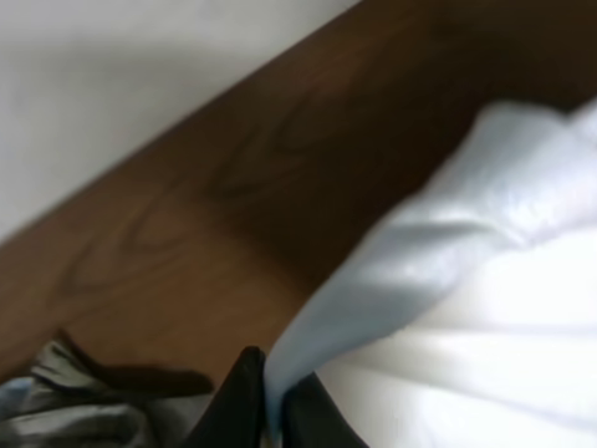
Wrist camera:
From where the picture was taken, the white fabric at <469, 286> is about 30 centimeters away.
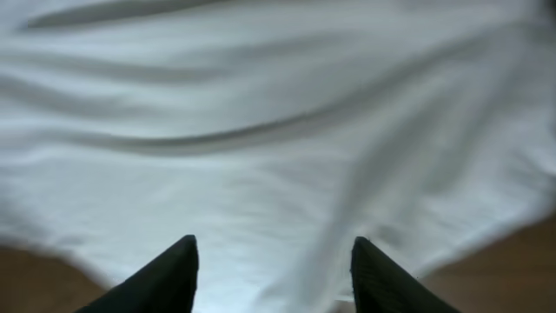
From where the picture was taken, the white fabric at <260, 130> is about 23 centimeters away.
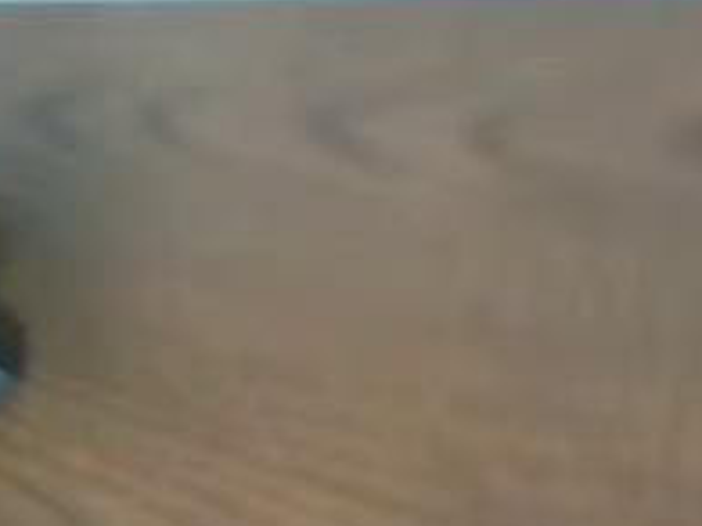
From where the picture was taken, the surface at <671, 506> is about 44 centimeters away.
